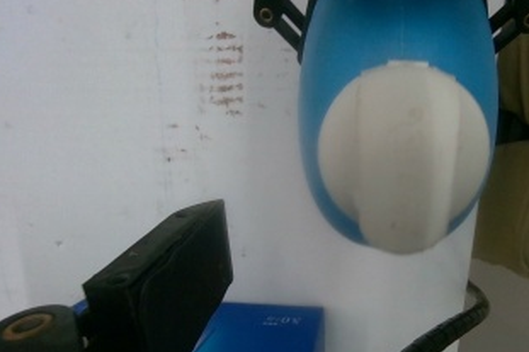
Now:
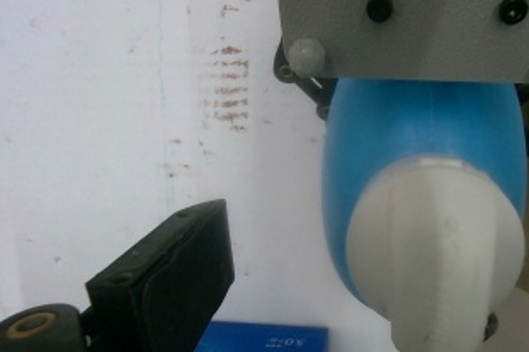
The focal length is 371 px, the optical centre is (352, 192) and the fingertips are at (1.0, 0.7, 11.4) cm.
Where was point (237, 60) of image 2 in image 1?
[232, 45]
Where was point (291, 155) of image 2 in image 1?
[286, 139]
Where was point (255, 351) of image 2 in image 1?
[252, 329]
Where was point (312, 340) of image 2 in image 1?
[307, 319]
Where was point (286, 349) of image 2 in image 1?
[282, 327]
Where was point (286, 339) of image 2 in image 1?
[282, 317]
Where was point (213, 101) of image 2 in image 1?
[209, 86]
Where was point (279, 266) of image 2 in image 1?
[275, 247]
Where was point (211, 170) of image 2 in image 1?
[208, 154]
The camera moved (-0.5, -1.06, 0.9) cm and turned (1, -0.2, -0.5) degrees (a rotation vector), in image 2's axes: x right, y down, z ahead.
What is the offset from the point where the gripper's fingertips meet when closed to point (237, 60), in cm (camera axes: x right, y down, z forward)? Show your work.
In image 1: (232, 45)
Lens distortion: small
Corrected for the turn = (232, 45) rotated by (-1, 0.2, 0.5) degrees = (235, 52)
Shift in y = 52 - 60 = -8 px, too small to triangulate
Estimated depth: about 31.7 cm
Right of the camera = (x - centre x) * depth / focal length = (237 - 352) * 31.7 / 371 = -9.8 cm
Down from the camera = (y - centre y) * depth / focal length = (60 - 192) * 31.7 / 371 = -11.3 cm
From the fingertips = (right, down, depth) - fingertips = (-9.8, -11.3, 31.7) - (1.0, 0.7, 11.4) = (-10.8, -12.0, 20.3) cm
Would the fingertips close on that exact spot? no
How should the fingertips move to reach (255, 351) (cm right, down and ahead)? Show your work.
In image 1: (252, 329)
Lens distortion: small
Corrected for the turn = (252, 329) rotated by (-1, 0.2, 0.5) degrees = (252, 335)
Shift in y = 335 - 351 = -16 px
Pixels from centre = 335 - 192 = 143 px
Depth = (focal length * move down - pixels from centre * move ahead) / shift = (371 * (-1.06) - 143 * 0.9) / (-16) = (-393.26 - 128.7) / (-16) = -521.96 / (-16) = 32.6 cm
Right of the camera = (x - centre x) * depth / focal length = (255 - 352) * 32.6 / 371 = -8.5 cm
Down from the camera = (y - centre y) * depth / focal length = (351 - 192) * 32.6 / 371 = 14.0 cm
From the fingertips = (right, down, depth) - fingertips = (-8.5, 14.0, 32.6) - (1.0, 0.7, 11.4) = (-9.5, 13.3, 21.2) cm
Would the fingertips close on that exact spot? no
